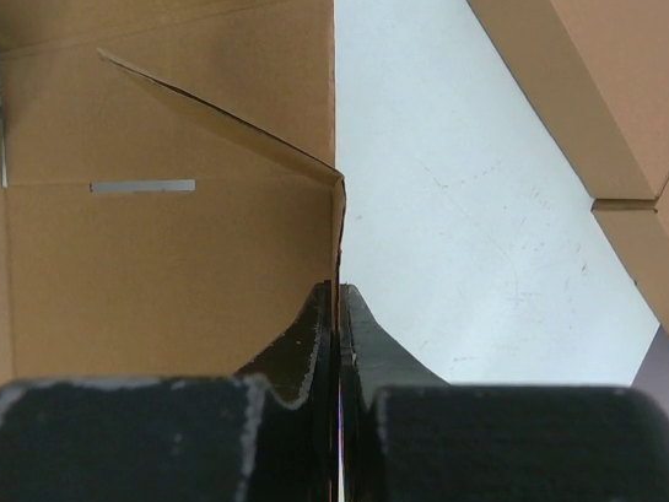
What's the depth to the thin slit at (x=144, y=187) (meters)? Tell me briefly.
The thin slit at (x=144, y=187) is at a depth of 0.197 meters.
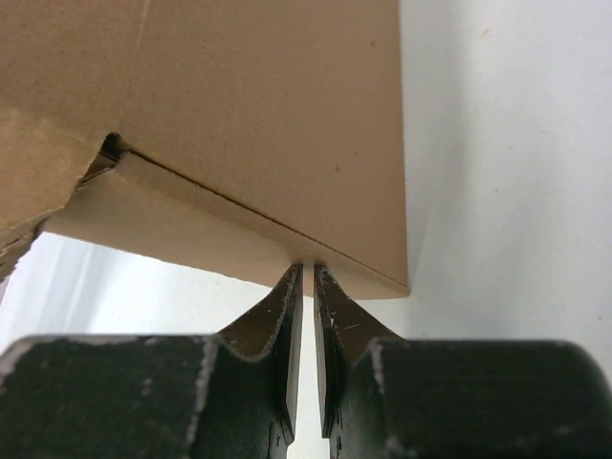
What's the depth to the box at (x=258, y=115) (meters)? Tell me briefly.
The box at (x=258, y=115) is at a depth of 0.119 meters.
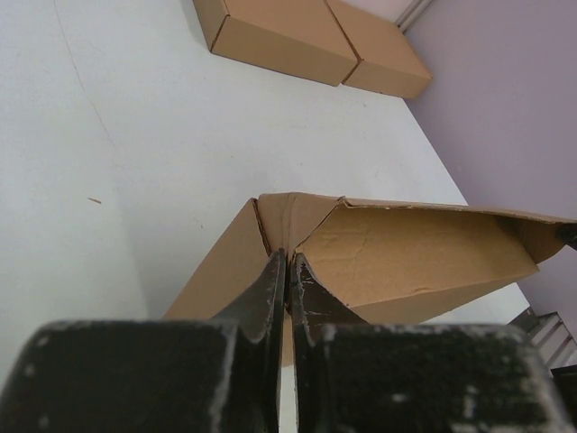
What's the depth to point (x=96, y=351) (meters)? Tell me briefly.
Point (x=96, y=351) is at a depth of 0.032 meters.
